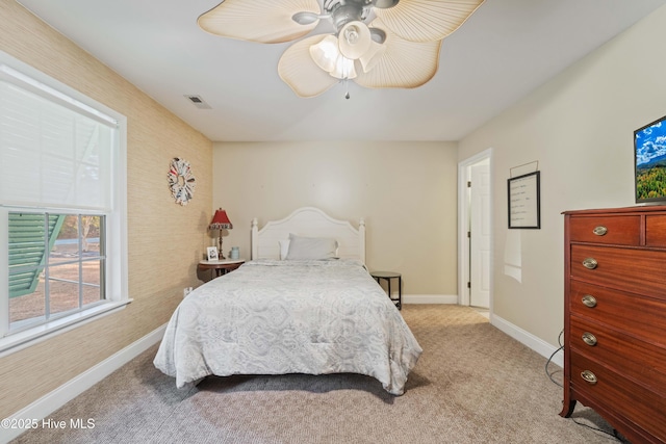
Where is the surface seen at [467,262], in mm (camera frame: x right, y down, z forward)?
(1937, 583, 4340)

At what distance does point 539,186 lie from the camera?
2.71m

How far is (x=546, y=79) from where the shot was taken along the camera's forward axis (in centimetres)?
254

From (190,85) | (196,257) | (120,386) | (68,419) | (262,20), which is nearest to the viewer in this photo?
(262,20)

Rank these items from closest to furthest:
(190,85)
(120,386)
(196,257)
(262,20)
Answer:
(262,20), (120,386), (190,85), (196,257)

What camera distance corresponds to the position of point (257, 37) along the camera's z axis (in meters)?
1.31

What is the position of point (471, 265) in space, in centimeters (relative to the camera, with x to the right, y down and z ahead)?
(199, 63, 433)

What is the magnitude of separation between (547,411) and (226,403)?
6.57 feet

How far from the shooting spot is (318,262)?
11.6 ft

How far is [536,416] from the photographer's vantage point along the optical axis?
1.80m

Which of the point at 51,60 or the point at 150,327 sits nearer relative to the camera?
the point at 51,60

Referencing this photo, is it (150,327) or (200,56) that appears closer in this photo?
(200,56)

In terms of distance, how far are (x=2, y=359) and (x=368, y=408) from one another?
2.03m

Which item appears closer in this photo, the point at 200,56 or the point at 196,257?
the point at 200,56

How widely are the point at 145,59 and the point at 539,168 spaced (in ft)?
11.0

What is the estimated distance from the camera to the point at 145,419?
1776mm

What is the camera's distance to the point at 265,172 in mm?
4445

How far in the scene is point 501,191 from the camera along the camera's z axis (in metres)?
3.29

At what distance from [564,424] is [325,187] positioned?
11.5 feet

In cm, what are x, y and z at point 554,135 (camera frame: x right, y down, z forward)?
(186, -72, 253)

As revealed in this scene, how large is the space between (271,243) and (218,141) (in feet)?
5.57

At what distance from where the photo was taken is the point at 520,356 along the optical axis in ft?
8.64

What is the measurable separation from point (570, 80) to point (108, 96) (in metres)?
3.61
